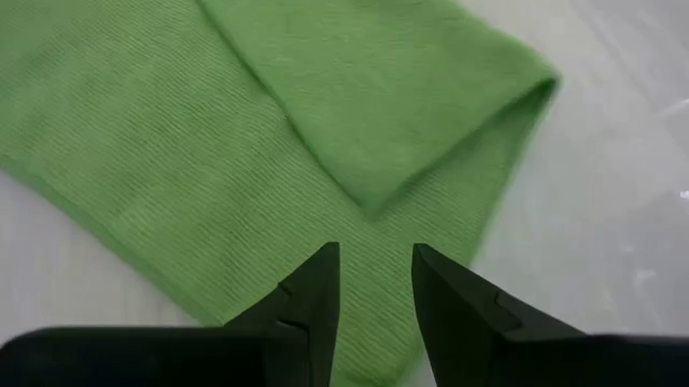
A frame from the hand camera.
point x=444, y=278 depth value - 7.9 centimeters
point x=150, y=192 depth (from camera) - 14.2 centimeters
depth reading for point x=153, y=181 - 14.3 centimeters
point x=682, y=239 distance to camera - 15.3 centimeters
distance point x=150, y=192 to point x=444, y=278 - 12.2 centimeters
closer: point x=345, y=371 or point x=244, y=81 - point x=345, y=371
